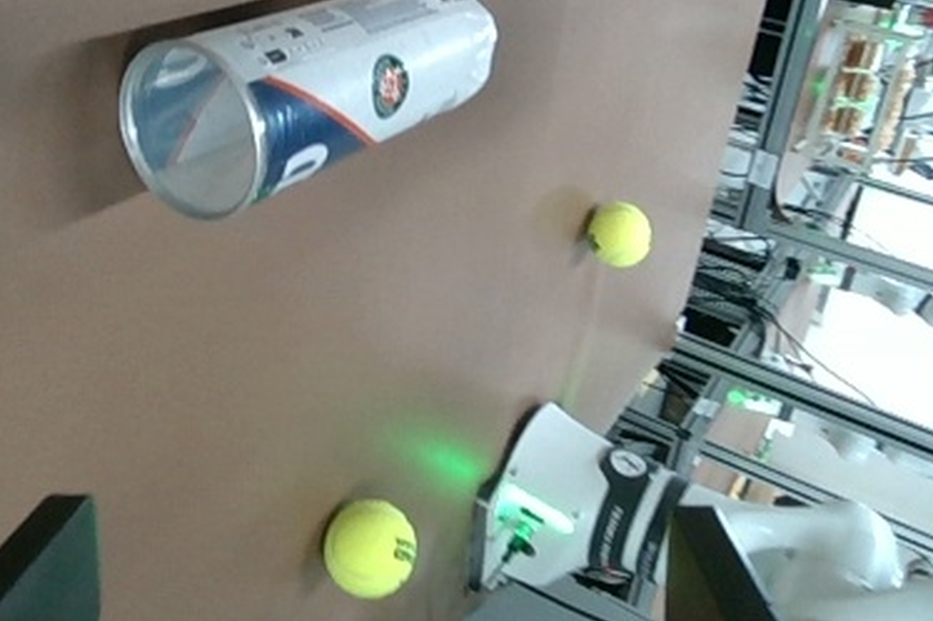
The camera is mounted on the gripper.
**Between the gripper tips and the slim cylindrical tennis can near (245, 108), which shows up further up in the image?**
the slim cylindrical tennis can near (245, 108)

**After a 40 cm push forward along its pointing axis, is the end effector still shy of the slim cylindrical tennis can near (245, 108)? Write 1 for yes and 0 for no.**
0

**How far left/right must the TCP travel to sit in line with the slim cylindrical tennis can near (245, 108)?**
left 67 mm

